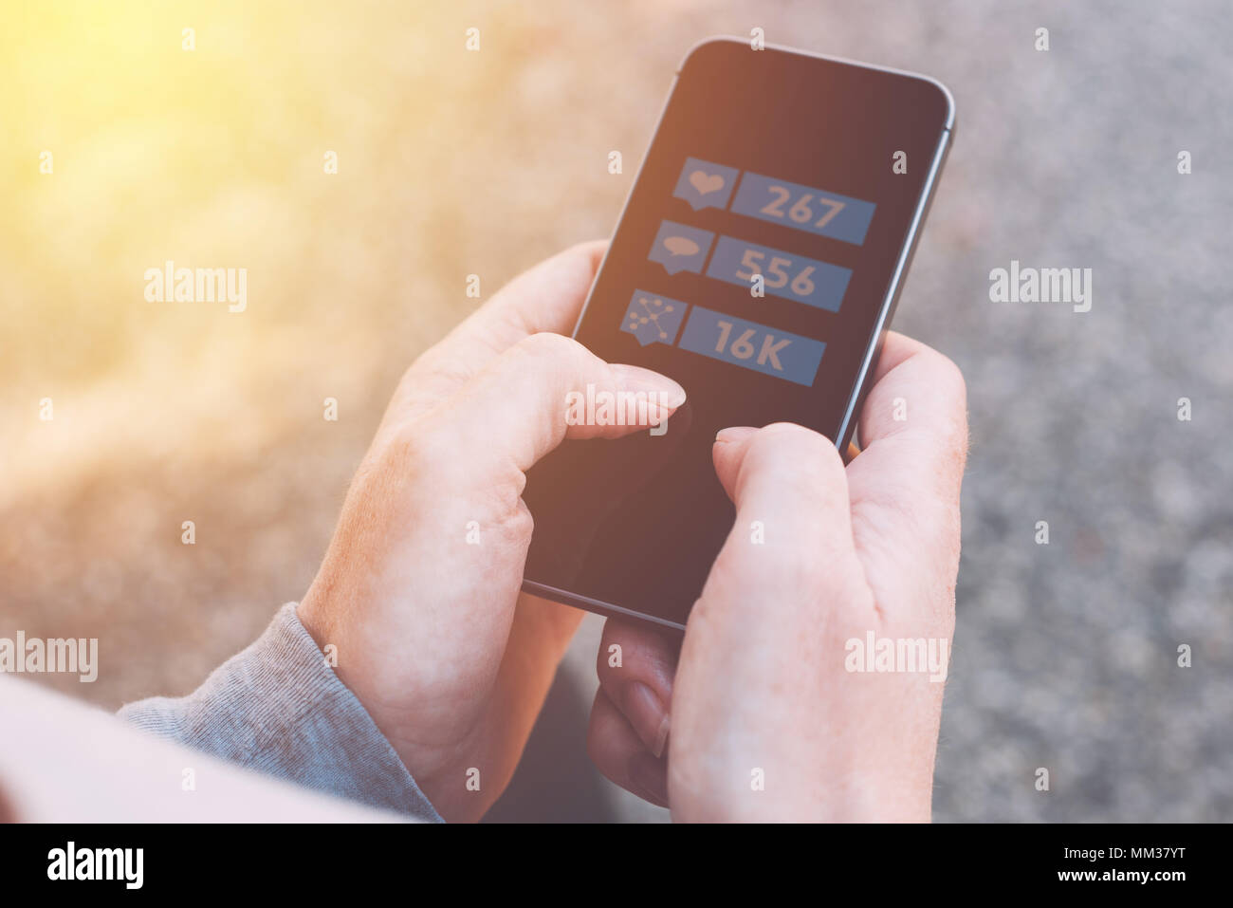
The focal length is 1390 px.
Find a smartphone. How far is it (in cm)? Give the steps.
Location: (735, 305)
Endpoints: (587, 606), (854, 63)
Size in pixels = √((854 − 587)² + (606 − 63)²) = 605 px
True size ≈ 12.4 cm
Depth = focal length × true size / size in pixels = 1390 × 12.4 / 605 = 28.5 cm
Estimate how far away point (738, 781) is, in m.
0.216
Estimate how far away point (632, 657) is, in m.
0.268
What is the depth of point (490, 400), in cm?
24.9
